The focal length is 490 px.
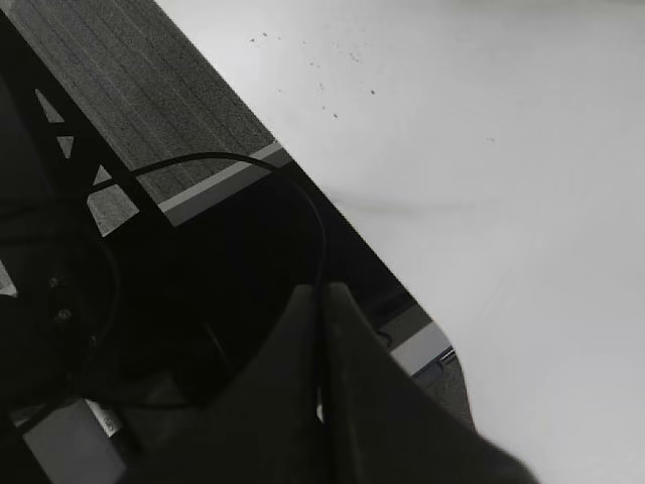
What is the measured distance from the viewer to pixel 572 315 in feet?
0.752

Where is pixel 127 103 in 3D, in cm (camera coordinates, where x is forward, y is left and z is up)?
(137.8, 54.6, 33.3)

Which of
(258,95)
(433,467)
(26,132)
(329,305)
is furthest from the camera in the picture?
(26,132)

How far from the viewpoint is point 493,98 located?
0.759 feet

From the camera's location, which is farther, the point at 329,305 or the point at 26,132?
the point at 26,132

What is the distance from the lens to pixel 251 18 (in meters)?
0.293

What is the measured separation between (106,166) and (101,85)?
1.104m

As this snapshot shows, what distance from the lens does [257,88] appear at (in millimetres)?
298

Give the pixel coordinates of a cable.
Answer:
(219, 155)

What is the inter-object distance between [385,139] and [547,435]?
0.549 feet

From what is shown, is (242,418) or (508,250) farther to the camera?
(508,250)

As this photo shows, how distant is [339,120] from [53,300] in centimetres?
26.9

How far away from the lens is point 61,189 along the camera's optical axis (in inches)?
15.33

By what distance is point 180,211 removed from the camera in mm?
588

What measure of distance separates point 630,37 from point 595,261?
0.094 m

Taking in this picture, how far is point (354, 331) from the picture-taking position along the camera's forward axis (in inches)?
3.72

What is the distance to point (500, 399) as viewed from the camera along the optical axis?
0.252m

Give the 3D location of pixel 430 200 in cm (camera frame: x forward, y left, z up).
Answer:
(25.4, -5.4, 1.2)
